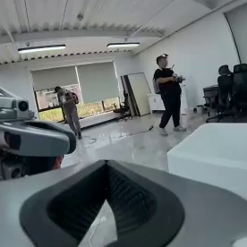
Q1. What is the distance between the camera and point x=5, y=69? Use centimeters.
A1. Point x=5, y=69 sits about 322.8 cm away.

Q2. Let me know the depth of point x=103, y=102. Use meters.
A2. Close to 5.054 m.

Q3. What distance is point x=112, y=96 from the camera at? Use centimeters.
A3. Somewhere near 516.1 cm.

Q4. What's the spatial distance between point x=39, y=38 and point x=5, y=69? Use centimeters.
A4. approx 231.2 cm

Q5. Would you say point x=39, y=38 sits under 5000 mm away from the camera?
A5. Yes

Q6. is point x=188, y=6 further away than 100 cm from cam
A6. Yes

